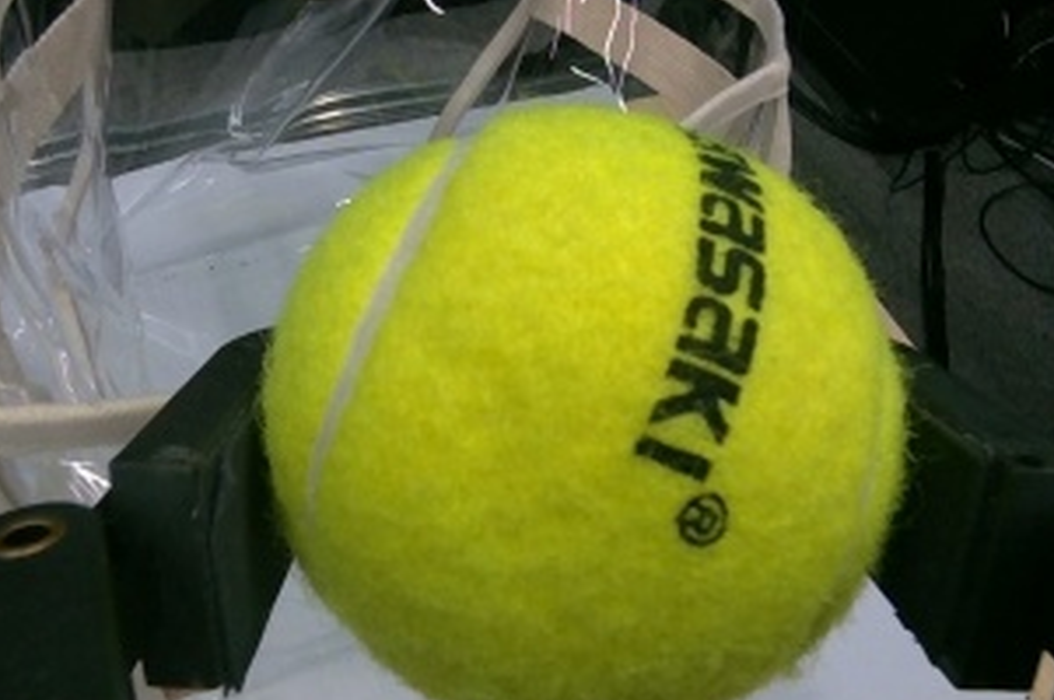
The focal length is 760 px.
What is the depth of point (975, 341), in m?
1.330
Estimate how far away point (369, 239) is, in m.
0.068
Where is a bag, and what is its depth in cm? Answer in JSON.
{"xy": [215, 162], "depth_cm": 40.2}
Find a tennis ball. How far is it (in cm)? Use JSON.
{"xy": [583, 397], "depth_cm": 6.0}
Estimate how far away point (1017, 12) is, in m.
1.469
